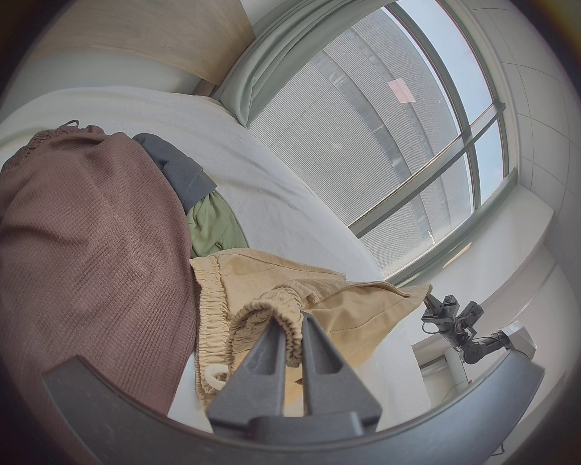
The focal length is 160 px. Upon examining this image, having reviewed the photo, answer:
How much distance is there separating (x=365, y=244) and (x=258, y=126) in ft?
4.815

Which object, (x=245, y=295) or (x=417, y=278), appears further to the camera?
(x=417, y=278)

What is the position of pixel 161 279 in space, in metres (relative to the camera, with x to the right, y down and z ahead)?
(-0.105, 0.038, 0.102)

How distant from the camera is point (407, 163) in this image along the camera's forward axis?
45.07 inches

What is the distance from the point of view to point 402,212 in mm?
1336

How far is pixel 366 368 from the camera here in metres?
0.280

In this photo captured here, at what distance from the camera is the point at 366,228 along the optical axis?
1396 millimetres

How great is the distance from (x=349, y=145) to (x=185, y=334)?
135.2cm

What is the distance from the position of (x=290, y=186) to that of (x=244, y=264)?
1.938ft

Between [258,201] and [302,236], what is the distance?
169mm

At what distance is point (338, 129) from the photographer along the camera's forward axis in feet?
3.298

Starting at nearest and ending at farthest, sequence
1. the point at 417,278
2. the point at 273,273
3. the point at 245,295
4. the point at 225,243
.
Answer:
the point at 245,295, the point at 225,243, the point at 273,273, the point at 417,278

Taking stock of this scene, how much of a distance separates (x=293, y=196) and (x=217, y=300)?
1.889 ft

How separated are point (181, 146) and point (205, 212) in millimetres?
211

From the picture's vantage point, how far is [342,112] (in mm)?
932

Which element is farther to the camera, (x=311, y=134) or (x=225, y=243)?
(x=311, y=134)

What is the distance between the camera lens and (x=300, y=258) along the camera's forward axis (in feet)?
1.242

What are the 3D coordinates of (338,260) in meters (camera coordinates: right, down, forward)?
(0.183, 0.107, 0.582)

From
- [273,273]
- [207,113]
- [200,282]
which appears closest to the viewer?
[200,282]

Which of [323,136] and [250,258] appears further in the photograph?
[323,136]

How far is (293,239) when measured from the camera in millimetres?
414

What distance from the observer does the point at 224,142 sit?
45.1 cm

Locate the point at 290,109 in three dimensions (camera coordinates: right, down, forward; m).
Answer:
(0.000, -0.855, 0.919)
